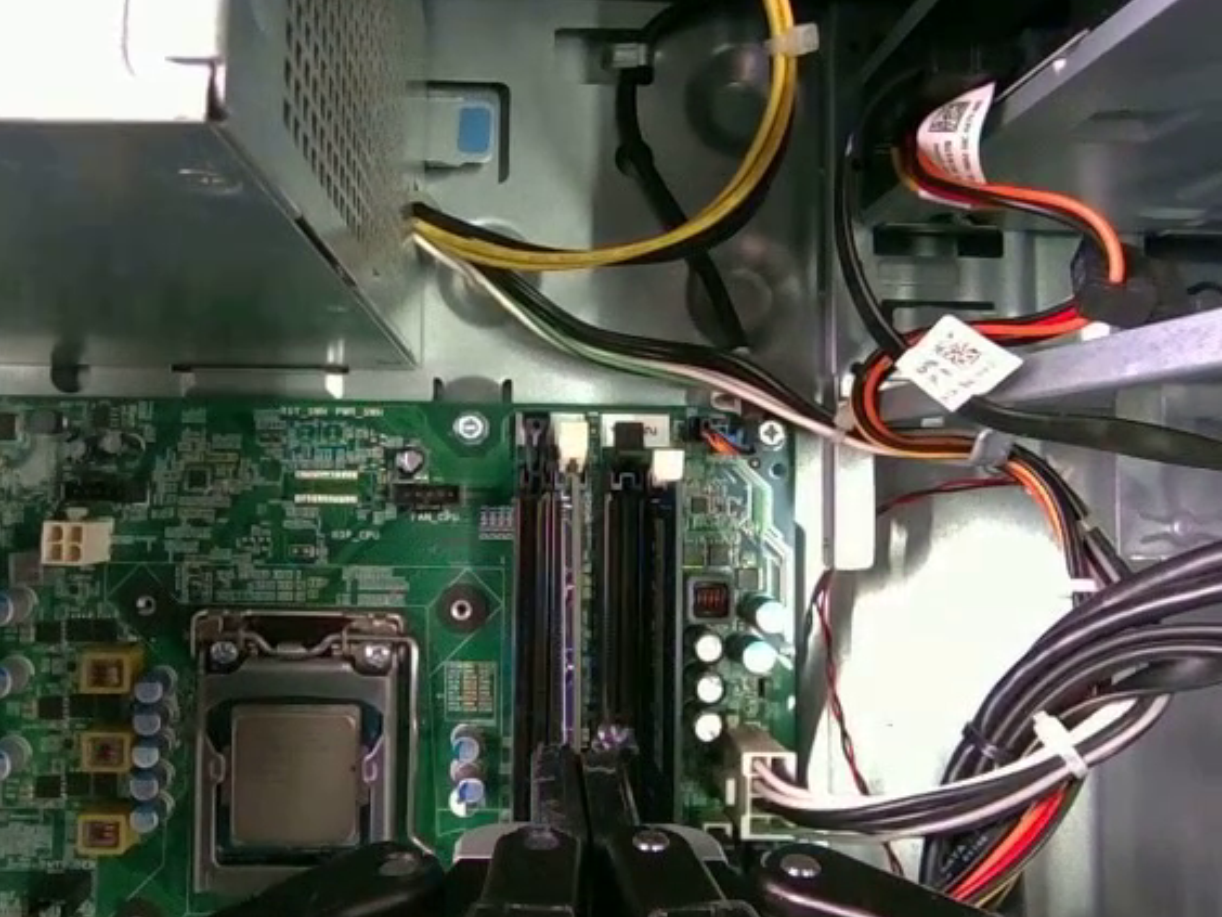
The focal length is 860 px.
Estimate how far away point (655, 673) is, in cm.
19.5
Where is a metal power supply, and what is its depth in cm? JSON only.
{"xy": [50, 174], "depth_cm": 7.9}
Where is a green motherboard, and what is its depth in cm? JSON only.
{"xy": [269, 497], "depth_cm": 20.7}
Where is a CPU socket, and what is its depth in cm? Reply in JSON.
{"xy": [295, 768], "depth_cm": 19.8}
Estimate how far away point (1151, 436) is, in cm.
14.5
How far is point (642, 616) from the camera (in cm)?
19.6
